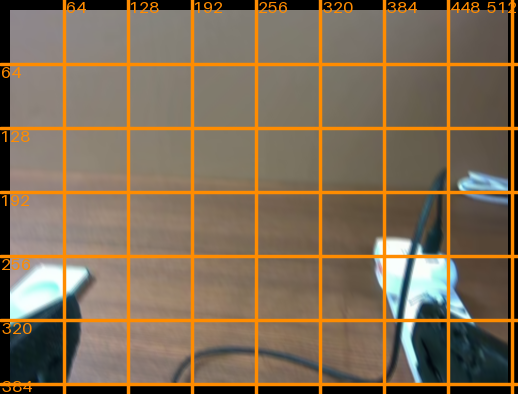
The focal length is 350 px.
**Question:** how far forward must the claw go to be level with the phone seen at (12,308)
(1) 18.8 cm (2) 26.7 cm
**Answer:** 1

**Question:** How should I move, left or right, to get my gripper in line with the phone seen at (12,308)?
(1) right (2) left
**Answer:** 2

